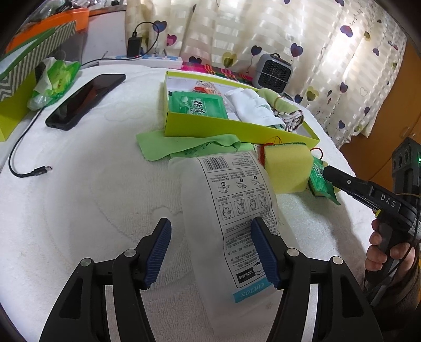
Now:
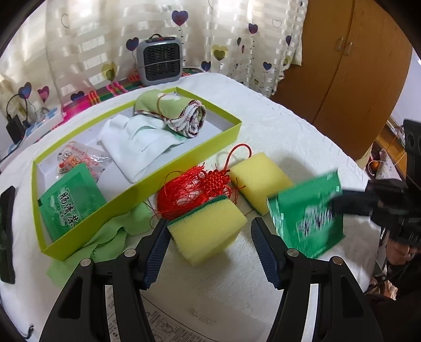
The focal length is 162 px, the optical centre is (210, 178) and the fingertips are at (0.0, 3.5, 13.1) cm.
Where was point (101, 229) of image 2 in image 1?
[223, 135]
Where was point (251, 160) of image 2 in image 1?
[321, 159]
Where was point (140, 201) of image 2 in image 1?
[251, 140]
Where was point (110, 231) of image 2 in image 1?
[229, 139]
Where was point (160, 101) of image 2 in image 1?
[279, 100]
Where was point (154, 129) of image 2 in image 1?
[271, 111]
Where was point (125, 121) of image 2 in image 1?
[255, 95]
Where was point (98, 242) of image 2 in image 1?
[216, 141]
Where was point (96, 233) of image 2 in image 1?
[216, 135]
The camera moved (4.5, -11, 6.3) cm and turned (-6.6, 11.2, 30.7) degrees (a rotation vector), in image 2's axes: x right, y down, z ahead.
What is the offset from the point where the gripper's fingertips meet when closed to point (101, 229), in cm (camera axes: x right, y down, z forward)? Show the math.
Same point in image 1: (223, 135)
Lens distortion: too large to triangulate
Estimated depth: about 11.8 cm
Right of the camera: about -9.8 cm
Down from the camera: about 4.7 cm
Offset = (right, down, depth) - fingertips = (-9.8, 4.7, 11.8) - (0.0, 3.5, 13.1) = (-9.8, 1.2, -1.3) cm
Between the fingers? no
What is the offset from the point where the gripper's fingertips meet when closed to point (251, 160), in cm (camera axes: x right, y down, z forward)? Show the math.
Same point in image 1: (321, 159)
Lens distortion: too large to triangulate
Estimated depth: about 17.5 cm
Right of the camera = (x - centre x) * depth / focal length = (251 - 210) * 17.5 / 162 = 4.4 cm
Down from the camera = (y - centre y) * depth / focal length = (160 - 178) * 17.5 / 162 = -1.9 cm
Offset = (right, down, depth) - fingertips = (4.4, -1.9, 17.5) - (0.0, 3.5, 13.1) = (4.4, -5.4, 4.4) cm
Between the fingers? no
